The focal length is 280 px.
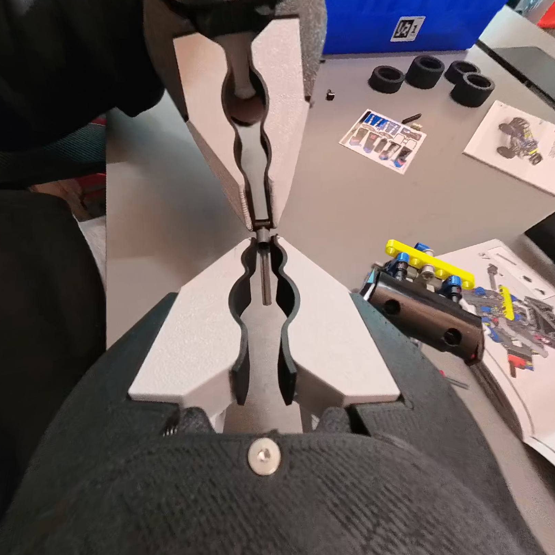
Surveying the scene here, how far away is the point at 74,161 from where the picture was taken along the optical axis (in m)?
0.301

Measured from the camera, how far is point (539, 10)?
1811mm

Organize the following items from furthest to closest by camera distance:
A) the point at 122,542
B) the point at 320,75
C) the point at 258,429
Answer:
the point at 320,75
the point at 258,429
the point at 122,542

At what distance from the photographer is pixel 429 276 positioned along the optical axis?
0.173m

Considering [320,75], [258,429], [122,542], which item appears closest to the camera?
[122,542]

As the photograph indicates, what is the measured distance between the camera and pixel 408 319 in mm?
151

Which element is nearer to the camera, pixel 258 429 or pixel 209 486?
pixel 209 486

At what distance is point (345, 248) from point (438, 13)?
404 millimetres

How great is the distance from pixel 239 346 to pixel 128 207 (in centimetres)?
22.2

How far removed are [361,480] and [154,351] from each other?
0.055m

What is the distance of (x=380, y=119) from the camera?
13.35 inches

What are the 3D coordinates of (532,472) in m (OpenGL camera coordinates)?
(0.158, -0.121, -0.187)

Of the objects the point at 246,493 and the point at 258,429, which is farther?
the point at 258,429

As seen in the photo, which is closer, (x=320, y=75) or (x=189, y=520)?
(x=189, y=520)

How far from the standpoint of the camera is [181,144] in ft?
0.926

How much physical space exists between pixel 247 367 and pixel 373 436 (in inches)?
1.43

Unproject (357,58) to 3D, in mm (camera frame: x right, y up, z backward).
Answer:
(118, 328, -401)

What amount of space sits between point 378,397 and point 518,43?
0.715 metres

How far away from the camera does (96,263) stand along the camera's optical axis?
0.258 metres

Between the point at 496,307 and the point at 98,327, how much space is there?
0.311 metres

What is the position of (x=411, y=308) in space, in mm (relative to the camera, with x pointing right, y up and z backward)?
(70, -16, -151)

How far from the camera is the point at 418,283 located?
0.178 m

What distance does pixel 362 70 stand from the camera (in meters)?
0.388
